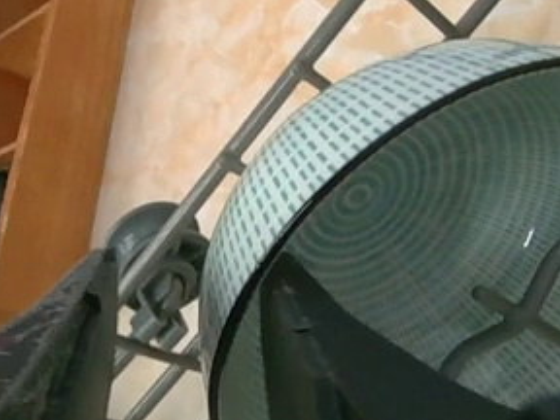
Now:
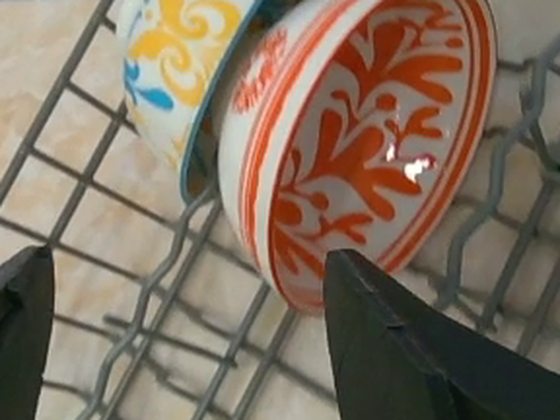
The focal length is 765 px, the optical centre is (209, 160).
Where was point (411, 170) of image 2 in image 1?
out of view
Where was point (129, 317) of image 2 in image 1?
hidden
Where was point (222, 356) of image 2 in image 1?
out of view
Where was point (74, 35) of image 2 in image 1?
out of view
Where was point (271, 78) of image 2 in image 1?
out of view
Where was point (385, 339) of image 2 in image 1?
on the gripper
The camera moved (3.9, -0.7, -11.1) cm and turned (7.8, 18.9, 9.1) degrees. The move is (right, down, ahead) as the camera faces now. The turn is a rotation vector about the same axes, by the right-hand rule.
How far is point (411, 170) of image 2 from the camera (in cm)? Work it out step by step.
Same point in image 1: out of view, so can't triangulate
Estimated depth ≈ 28.4 cm
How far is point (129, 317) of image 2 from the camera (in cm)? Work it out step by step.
Same point in image 1: hidden, so can't triangulate
Estimated depth ≈ 35.1 cm
